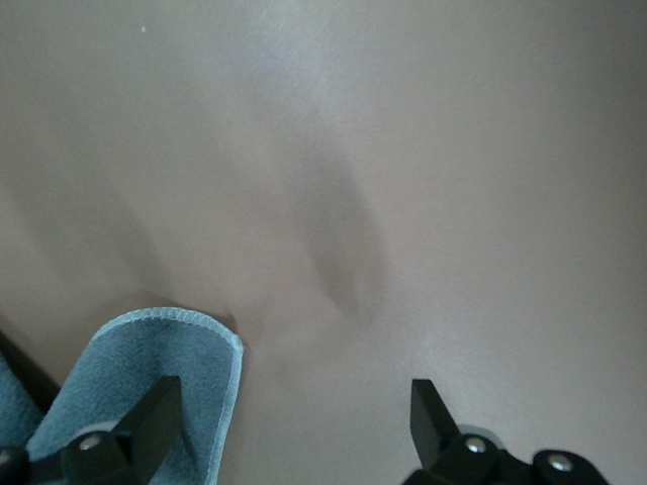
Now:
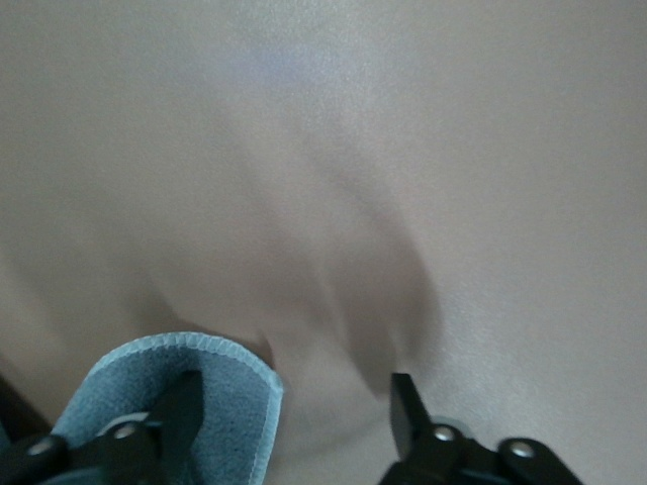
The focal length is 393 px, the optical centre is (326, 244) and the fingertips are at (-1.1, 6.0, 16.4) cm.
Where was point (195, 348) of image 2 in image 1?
[175, 319]
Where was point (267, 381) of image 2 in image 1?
[231, 343]
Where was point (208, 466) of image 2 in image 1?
[186, 414]
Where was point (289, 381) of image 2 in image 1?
[247, 342]
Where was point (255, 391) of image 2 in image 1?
[222, 352]
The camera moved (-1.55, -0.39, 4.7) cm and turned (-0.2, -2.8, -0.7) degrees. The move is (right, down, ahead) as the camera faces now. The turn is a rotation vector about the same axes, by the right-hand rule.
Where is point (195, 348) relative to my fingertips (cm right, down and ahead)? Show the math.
Match in image 1: (175, 319)
Lens distortion: small
With the camera's turn undone = (175, 319) rotated by (0.2, 2.8, 0.7) degrees = (196, 315)
Parallax in y = 315 − 348 = -33 px
Pixels from centre = 315 − 244 = 71 px
Depth = (focal length × move down − pixels from centre × move ahead) ÷ parallax = (393 × (-0.39) − 71 × 4.7) ÷ (-33) = (-153.27 − 333.7) ÷ (-33) = -486.97 ÷ (-33) = 14.8 cm
Right of the camera = (x − centre x) × depth ÷ focal length = (195 − 326) × 14.8 ÷ 393 = -4.9 cm
Down from the camera = (y − centre y) × depth ÷ focal length = (348 − 244) × 14.8 ÷ 393 = 3.9 cm
From the fingertips = (right, down, depth) − fingertips = (-4.9, 3.9, 14.8) − (-1.1, 6.0, 16.4) = (-3.8, -2.1, -1.6) cm
Would the fingertips close on that exact spot? no
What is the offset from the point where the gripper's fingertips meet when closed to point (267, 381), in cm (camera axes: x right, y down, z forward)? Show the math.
Match in image 1: (231, 343)
Lens distortion: small
With the camera's turn undone = (231, 343) rotated by (0.2, 2.8, 0.7) degrees = (250, 339)
Parallax in y = 339 − 381 = -42 px
Pixels from centre = 339 − 244 = 95 px
Depth = (focal length × move down − pixels from centre × move ahead) ÷ parallax = (393 × (-0.39) − 95 × 4.7) ÷ (-42) = (-153.27 − 446.5) ÷ (-42) = -599.77 ÷ (-42) = 14.3 cm
Right of the camera = (x − centre x) × depth ÷ focal length = (267 − 326) × 14.3 ÷ 393 = -2.1 cm
Down from the camera = (y − centre y) × depth ÷ focal length = (381 − 244) × 14.3 ÷ 393 = 5.0 cm
From the fingertips = (right, down, depth) − fingertips = (-2.1, 5.0, 14.3) − (-1.1, 6.0, 16.4) = (-1.0, -1.0, -2.1) cm
Would the fingertips close on that exact spot? maybe
